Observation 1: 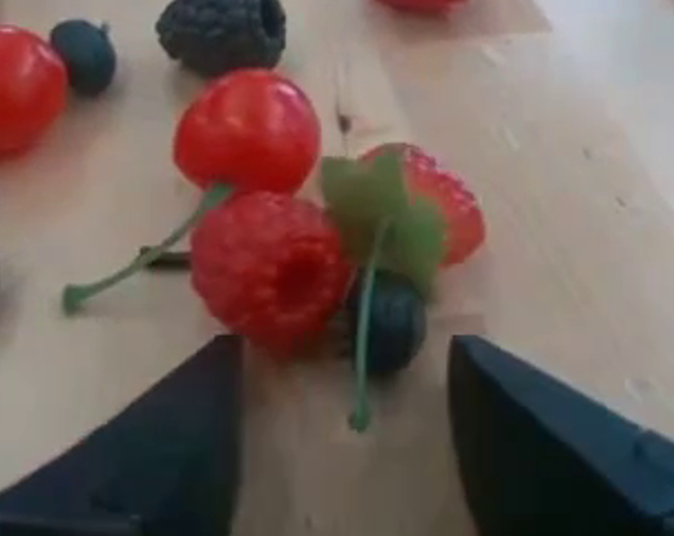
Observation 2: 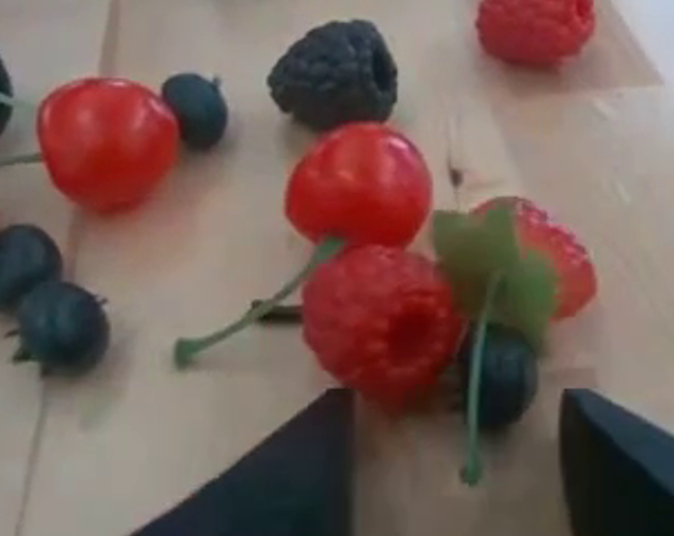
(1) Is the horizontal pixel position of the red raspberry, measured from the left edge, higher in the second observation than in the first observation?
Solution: yes
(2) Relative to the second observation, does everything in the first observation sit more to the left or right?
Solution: left
